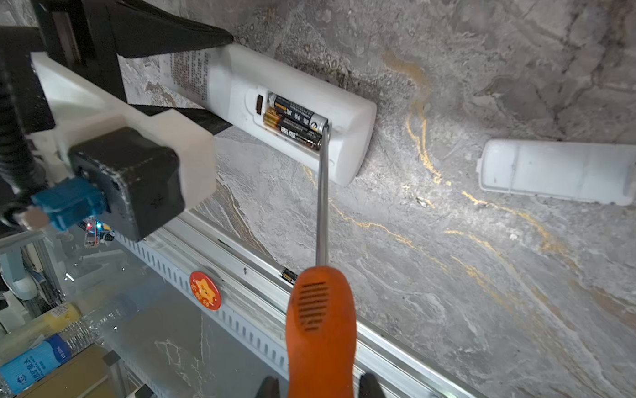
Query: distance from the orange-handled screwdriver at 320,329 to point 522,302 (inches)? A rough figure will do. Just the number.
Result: 6
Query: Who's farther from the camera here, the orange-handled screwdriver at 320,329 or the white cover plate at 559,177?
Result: white cover plate
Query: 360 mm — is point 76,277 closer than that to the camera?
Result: no
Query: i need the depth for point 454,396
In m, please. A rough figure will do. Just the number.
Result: 0.22
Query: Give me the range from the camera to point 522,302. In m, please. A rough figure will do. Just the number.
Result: 0.17
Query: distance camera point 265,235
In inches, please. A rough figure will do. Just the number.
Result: 11
